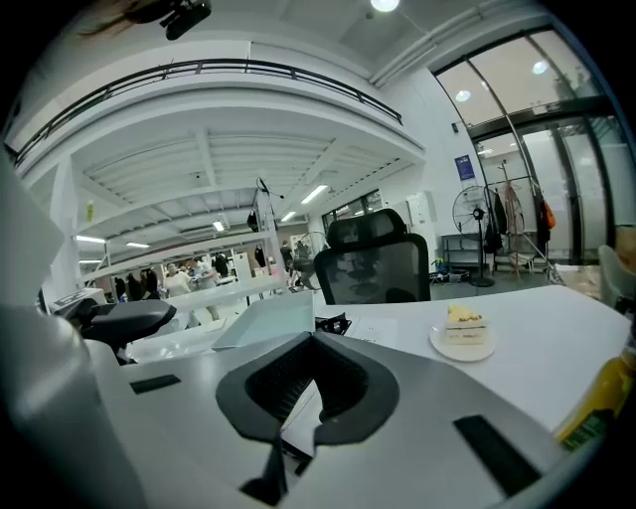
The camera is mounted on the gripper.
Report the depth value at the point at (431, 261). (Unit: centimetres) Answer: 251.0 cm
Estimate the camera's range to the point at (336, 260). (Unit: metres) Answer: 0.688 m
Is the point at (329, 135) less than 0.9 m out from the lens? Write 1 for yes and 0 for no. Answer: 0
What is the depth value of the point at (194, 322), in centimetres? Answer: 209.1 cm
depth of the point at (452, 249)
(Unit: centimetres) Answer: 233.5 cm
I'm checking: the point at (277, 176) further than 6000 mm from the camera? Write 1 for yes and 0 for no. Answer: 0
